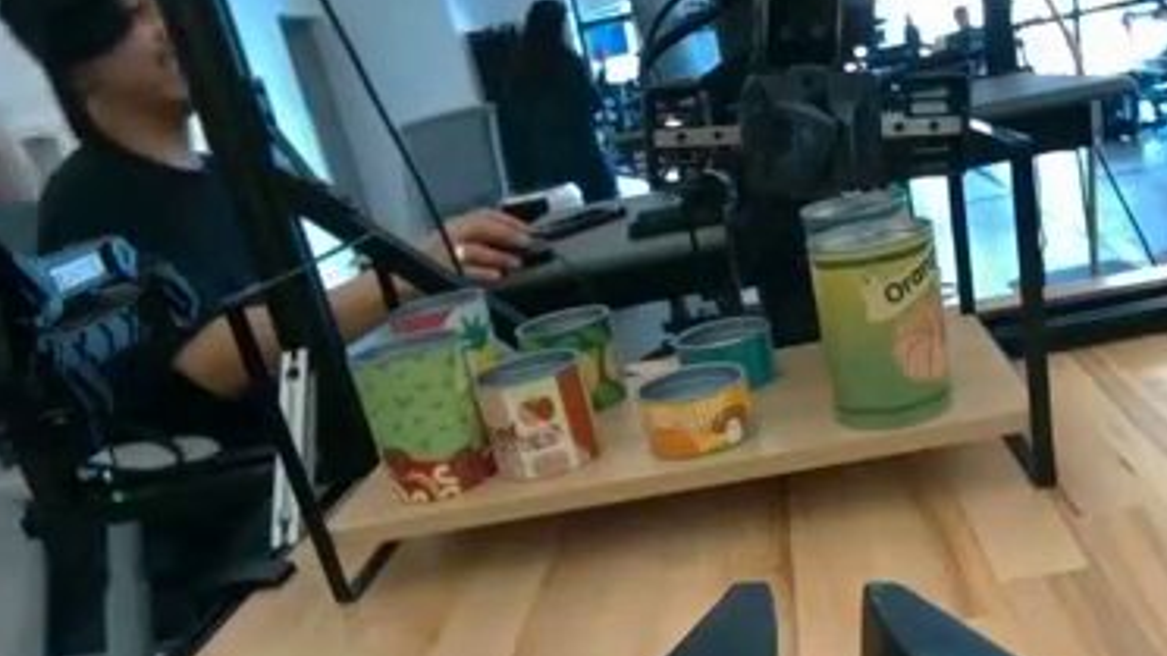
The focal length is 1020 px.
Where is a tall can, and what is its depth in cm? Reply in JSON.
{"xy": [409, 365], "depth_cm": 56.0}
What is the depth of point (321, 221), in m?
0.744
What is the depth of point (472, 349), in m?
0.678
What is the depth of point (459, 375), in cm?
58.3
